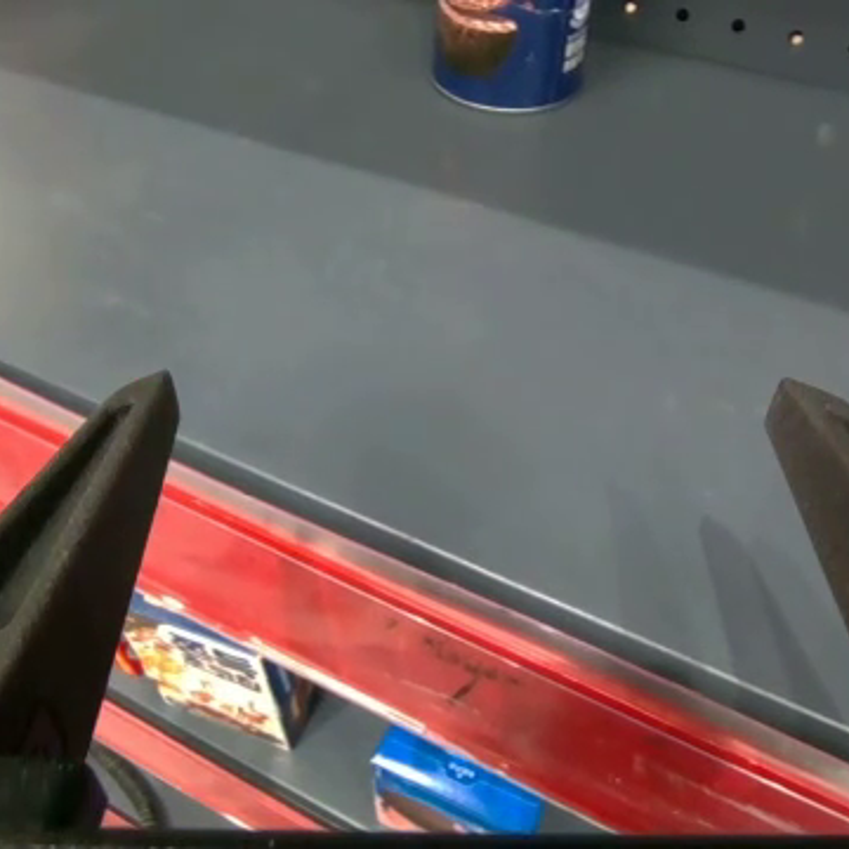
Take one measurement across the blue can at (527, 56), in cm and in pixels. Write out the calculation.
Actual span ≈ 6.0 cm
Endpoints: (435, 56), (583, 56)
Span in the image = 583 - 435 = 148 px
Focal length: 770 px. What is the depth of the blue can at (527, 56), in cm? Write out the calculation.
Distance from the camera = focal length × actual span / span in the image = 770 × 6.0 / 148 = 31.2 cm
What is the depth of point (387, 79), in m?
0.329
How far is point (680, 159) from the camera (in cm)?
29.6
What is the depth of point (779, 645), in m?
0.182
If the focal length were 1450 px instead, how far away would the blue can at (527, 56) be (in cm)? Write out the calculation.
Distance from the camera = focal length × actual span / span in the image = 1450 × 6.0 / 148 = 58.8 cm
